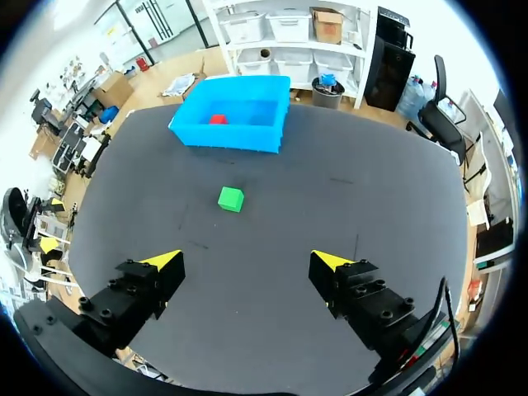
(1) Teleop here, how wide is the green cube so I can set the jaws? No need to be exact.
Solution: 36 millimetres
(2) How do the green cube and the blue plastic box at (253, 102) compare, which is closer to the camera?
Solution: the green cube
